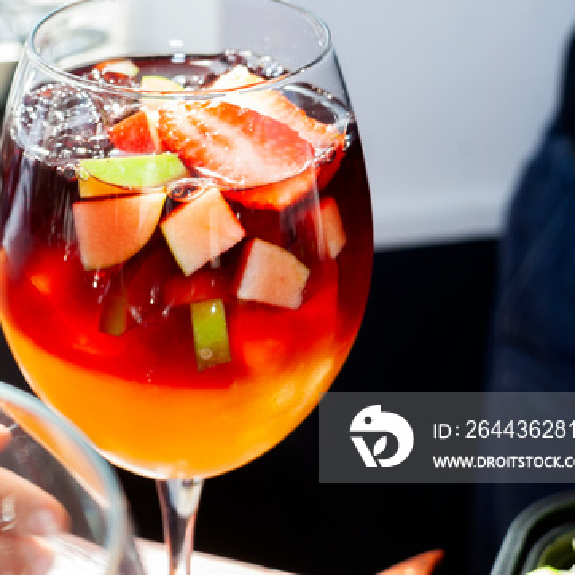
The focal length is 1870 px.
> Distance of the sangria drink at [182, 226] from the lens in cm? Tell me briefly.
Around 45.4 centimeters.
> How far back from the lens is the strawberry slice at [233, 144] in cm? Answer in a sentence.
That's 45.8 centimeters.
> How long do you think the strawberry slice at [233, 144] is in cm? Tell me briefly.
3.9 centimeters or so.
> For this image, determine the depth of the green apple slice at [136, 169]. (in cm) Answer in a sentence.
It's about 46.2 centimeters away.
> Do you know how wide the apple chunk at [201, 230] is in cm? Tell me briefly.
1.8 centimeters or so.
> How wide is the strawberry slice at [233, 144] where the fingers would close on it in cm? Tell me briefly.
Just about 1.9 centimeters.
> Checking: how far is the apple chunk at [201, 230] from my camera right now in cm? Tell me briefly.
About 45.3 centimeters.
> The green apple slice at [136, 169], length end to end in cm? Tell me briefly.
Around 2.5 centimeters, longest side.
